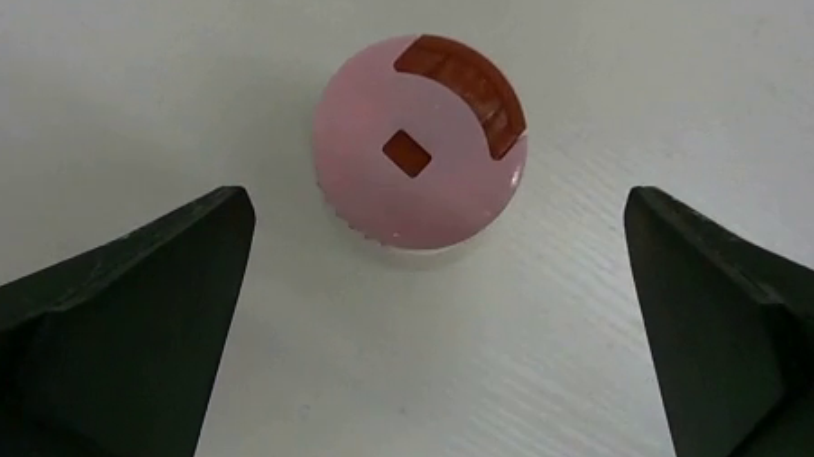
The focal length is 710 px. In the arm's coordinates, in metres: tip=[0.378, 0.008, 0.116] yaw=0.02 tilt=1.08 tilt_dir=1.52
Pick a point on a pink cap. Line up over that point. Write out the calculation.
Pink cap: pixel (421, 125)
Going straight down, the gripper lands at: (435, 204)
Offset right in the picture ≈ -0.003 m
Offset up in the picture ≈ 0.016 m
Picture right, in the arm's axes = (cos(yaw), sin(yaw)) = (cos(0.02), sin(0.02)) = (1.000, 0.020)
Picture up, in the arm's axes = (-sin(yaw), cos(yaw)) = (-0.020, 1.000)
Move = offset right × picture right + offset up × picture up = -0.003 × (1.000, 0.020) + 0.016 × (-0.020, 1.000) = (-0.003, 0.016) m
Target = tip + move = (0.378, 0.008) + (-0.003, 0.016) = (0.375, 0.024) m
Distance to move = √((-0.003)² + 0.016²) = 0.016 m
Lined up already (within 0.02 m)? 0.016 < 0.02, so yes
